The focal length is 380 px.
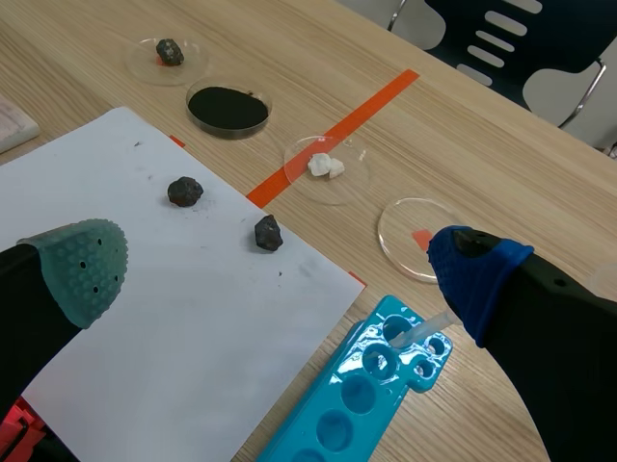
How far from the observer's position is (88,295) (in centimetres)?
9.4

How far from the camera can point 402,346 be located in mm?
214

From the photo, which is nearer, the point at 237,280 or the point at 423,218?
the point at 237,280

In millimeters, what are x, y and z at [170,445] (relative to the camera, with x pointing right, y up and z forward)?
(-90, -134, 231)

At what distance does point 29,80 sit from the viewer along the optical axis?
14.73 inches

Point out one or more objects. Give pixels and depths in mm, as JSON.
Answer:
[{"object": "rack", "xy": [371, 385], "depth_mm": 201}]

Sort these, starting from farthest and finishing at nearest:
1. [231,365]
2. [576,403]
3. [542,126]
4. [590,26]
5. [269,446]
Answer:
[590,26] > [542,126] > [231,365] > [269,446] > [576,403]

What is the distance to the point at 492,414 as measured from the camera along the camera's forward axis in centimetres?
27.7

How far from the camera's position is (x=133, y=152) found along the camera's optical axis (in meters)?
0.348

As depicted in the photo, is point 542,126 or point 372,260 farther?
point 542,126

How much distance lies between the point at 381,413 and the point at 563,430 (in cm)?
13.6

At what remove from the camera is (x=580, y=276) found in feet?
1.201

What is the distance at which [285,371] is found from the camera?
0.267 m

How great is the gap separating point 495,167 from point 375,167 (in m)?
0.149

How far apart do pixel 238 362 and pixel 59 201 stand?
0.200m

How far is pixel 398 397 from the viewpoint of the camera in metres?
0.202

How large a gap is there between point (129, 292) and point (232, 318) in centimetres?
7.8

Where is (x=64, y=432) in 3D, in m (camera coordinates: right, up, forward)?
(-0.151, -0.123, 0.225)
